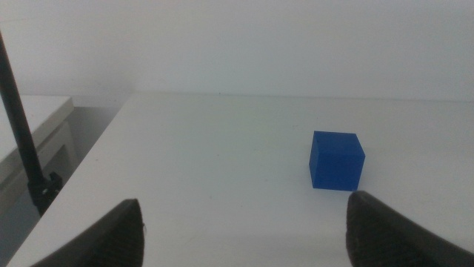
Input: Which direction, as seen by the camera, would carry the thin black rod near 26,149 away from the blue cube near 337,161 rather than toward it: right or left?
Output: Left.
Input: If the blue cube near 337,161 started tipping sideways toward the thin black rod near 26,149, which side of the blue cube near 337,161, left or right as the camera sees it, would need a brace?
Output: Left.
